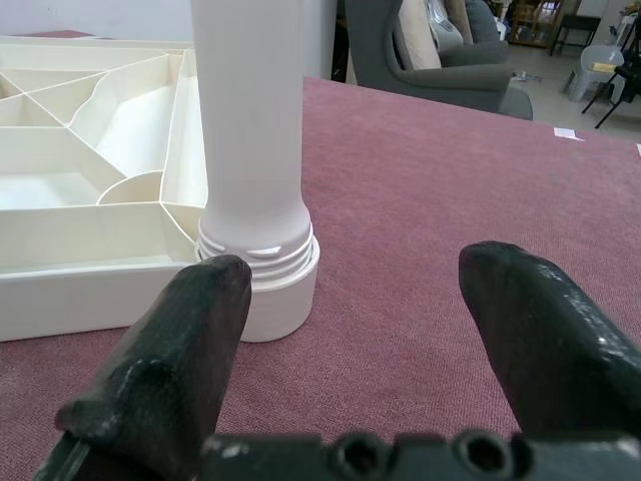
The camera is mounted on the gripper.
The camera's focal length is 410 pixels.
**Question:** Range to the surface at (378, 114)? Roughly is fine. Reply in plain English.
**Answer:** The distance from the camera to the surface at (378, 114) is 485 mm.

**Question:** Note to self: check how much farther the surface at (321, 173) is from the camera than the surface at (310, 307). Roughly is fine. Reply in plain English.
**Answer:** Seen from the camera, the surface at (321, 173) lies further off than the surface at (310, 307) by about 140 mm.

**Question:** Report the point-to-point distance between the surface at (88, 231) and the surface at (378, 114). Roughly is fine. Reply in plain English.
**Answer:** The distance separating the surface at (88, 231) and the surface at (378, 114) is roughly 368 mm.

